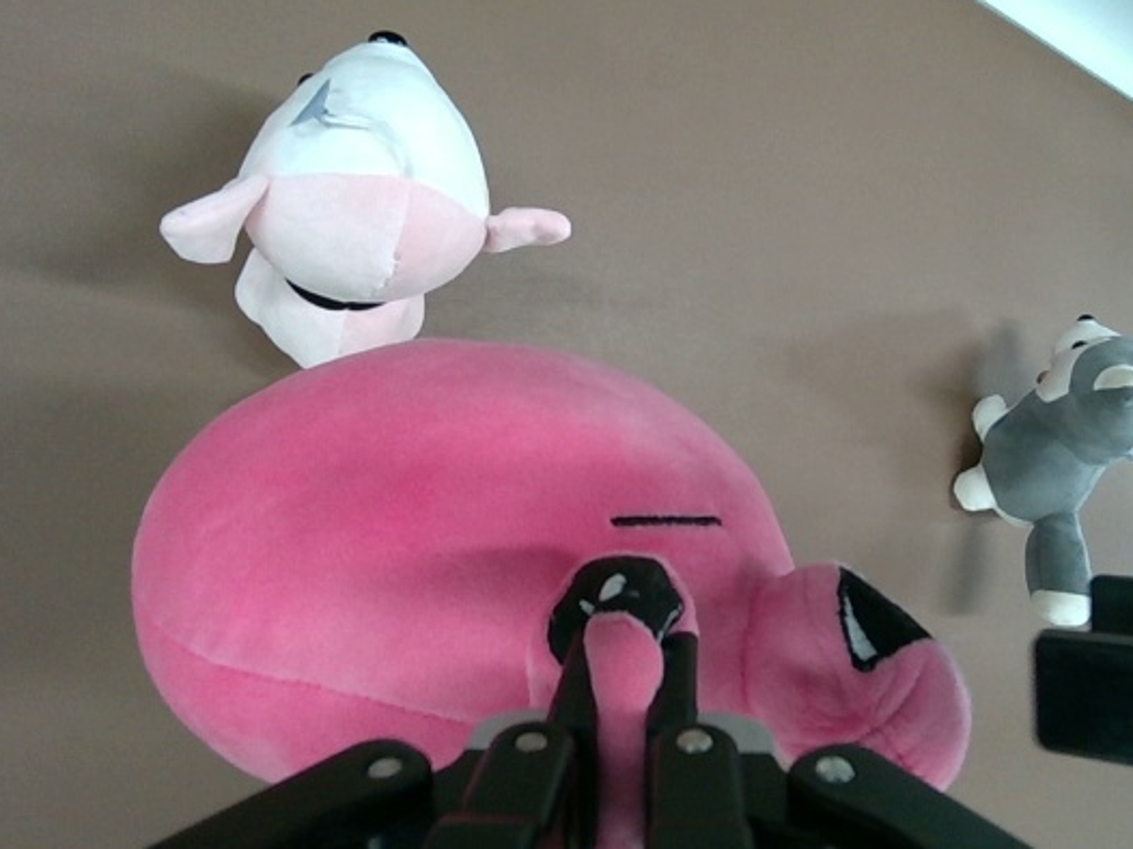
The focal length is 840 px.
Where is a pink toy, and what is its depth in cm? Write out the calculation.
Position in the image: (360, 554)
Opposite edges: (164, 477), (961, 756)
Size in the image = sqrt((961 - 164)^2 + (756 - 477)^2) = 844 px
Physical size: about 17.8 cm
Depth = focal length * physical size / size in the image = 840 * 17.8 / 844 = 17.7 cm
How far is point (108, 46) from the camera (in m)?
0.41
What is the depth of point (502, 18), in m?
0.51
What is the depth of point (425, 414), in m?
0.19
